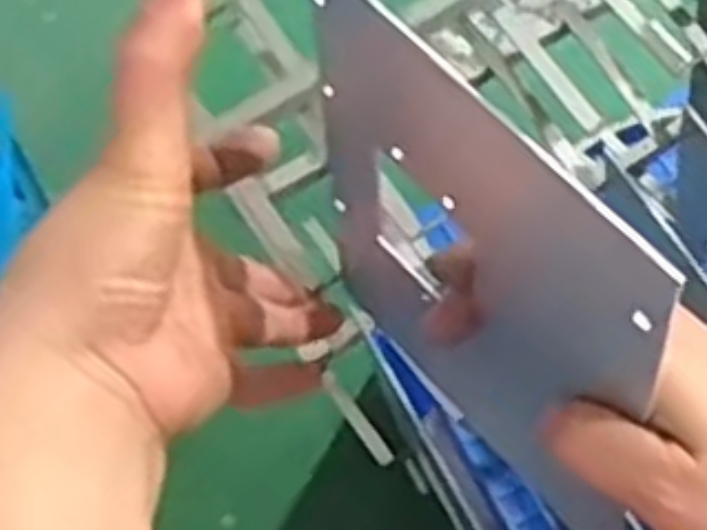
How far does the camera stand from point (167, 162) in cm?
37.8

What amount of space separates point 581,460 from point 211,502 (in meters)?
0.667

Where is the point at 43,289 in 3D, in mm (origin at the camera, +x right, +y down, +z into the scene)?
(-78, 7, 366)

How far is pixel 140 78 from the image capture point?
373 millimetres

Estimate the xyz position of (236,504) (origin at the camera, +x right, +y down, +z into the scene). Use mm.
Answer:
(-85, 179, 1018)

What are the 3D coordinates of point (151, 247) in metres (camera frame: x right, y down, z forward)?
(-0.053, -0.004, 0.378)

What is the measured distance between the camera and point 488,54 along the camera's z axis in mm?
602

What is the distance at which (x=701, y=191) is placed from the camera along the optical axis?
2.000 ft

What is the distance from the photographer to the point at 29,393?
361 millimetres

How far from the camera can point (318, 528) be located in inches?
40.66

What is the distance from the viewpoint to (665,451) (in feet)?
1.195

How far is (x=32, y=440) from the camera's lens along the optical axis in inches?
14.14

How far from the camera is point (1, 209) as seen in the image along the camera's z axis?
96.1cm

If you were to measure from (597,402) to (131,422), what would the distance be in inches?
5.20
